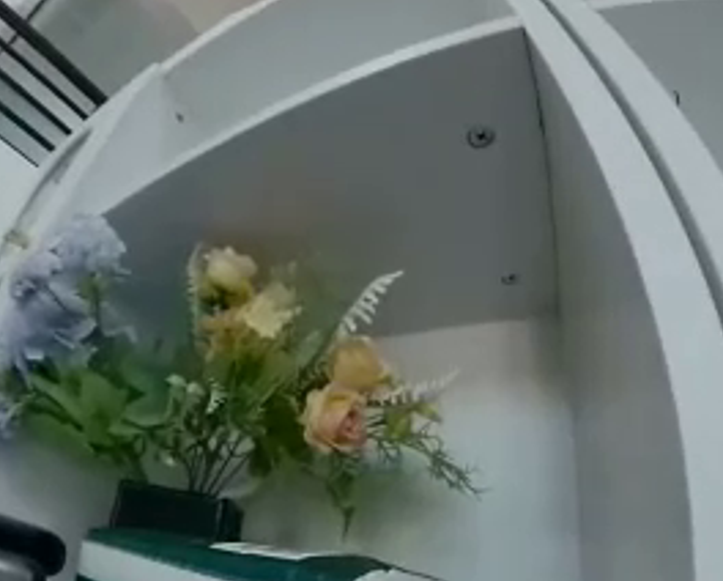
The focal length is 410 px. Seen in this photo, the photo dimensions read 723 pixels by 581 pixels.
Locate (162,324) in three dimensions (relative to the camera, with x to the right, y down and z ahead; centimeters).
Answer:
(-15.2, 2.1, 29.7)

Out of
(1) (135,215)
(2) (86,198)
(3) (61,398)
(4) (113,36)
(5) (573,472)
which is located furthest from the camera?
(4) (113,36)

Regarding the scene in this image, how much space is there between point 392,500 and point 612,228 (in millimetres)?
260

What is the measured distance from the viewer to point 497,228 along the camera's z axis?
0.29m

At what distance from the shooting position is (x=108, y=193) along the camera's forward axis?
0.40 metres

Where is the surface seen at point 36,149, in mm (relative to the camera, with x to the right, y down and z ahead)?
(-1707, -878, 1905)

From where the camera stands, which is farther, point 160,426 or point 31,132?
point 31,132

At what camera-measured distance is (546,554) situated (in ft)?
0.78

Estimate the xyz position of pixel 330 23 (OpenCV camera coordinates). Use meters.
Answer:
(-0.029, -0.318, 0.478)

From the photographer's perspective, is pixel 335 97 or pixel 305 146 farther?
pixel 305 146

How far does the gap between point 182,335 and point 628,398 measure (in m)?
0.28

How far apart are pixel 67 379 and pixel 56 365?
12mm

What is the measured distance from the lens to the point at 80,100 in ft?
7.36

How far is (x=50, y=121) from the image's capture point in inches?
79.35

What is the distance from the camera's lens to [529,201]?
0.27 metres

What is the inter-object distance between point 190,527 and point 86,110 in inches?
113.48

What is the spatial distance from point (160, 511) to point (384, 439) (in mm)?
171

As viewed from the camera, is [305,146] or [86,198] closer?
[305,146]

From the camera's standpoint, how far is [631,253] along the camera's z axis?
0.10m

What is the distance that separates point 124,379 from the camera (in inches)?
9.67

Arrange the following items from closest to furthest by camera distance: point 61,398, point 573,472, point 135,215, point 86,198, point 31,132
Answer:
1. point 61,398
2. point 573,472
3. point 135,215
4. point 86,198
5. point 31,132

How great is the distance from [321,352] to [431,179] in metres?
0.13

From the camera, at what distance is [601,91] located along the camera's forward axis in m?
0.14
